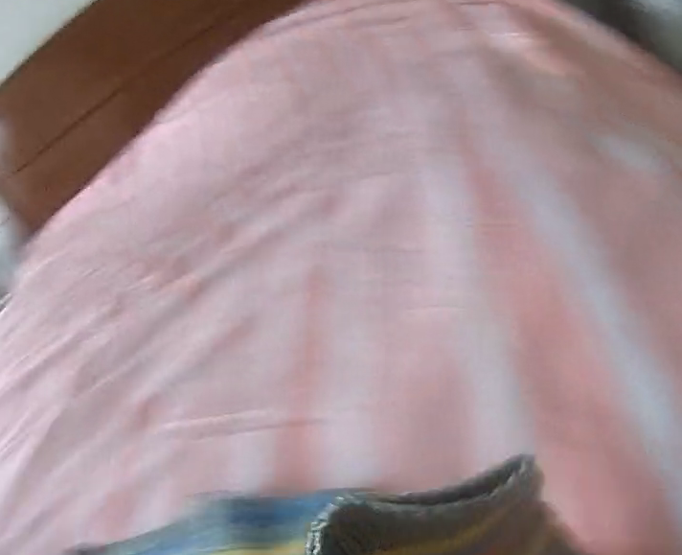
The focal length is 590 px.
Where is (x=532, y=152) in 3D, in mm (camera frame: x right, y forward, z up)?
(192, 576, 134)

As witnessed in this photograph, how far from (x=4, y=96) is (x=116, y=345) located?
1356 millimetres

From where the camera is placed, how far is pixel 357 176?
77.3 cm

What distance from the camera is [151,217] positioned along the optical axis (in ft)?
4.054

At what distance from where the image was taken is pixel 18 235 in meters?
1.870

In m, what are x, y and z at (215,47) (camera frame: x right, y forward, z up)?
(-0.331, 1.535, 0.655)

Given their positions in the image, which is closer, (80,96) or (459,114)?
(459,114)

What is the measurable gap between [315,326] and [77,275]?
0.890 m

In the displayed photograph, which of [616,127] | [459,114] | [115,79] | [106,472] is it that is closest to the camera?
[106,472]

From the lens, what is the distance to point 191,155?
1356 millimetres

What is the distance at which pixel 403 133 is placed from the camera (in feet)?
2.695

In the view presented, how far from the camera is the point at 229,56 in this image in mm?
1397

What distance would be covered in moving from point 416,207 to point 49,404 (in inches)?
21.09

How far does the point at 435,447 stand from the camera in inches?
12.86

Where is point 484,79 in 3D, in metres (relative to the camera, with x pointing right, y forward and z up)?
(0.221, 0.877, 0.320)

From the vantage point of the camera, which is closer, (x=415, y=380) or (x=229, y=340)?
(x=415, y=380)

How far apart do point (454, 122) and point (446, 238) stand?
310mm

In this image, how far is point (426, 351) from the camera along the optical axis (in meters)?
0.401

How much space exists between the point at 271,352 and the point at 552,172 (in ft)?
1.002

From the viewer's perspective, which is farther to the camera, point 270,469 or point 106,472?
point 106,472

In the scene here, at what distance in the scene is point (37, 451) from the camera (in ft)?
2.036

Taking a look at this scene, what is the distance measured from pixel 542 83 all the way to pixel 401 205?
334 millimetres

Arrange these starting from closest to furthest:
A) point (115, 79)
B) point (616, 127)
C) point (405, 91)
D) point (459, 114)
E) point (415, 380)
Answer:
point (415, 380), point (616, 127), point (459, 114), point (405, 91), point (115, 79)
